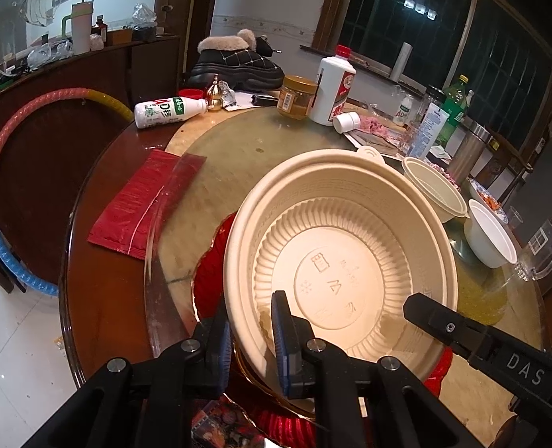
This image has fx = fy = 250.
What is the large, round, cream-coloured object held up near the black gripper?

It is a bowl.

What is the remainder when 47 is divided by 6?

5

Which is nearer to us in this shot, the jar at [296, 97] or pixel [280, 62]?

The jar at [296, 97].

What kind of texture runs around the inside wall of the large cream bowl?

Ribbed ridges

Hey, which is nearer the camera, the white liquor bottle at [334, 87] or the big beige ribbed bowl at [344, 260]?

The big beige ribbed bowl.

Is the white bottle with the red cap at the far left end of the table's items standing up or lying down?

It is lying on its side.

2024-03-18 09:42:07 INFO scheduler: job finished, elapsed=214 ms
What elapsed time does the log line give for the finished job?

The log line gives an elapsed time of 214 ms.

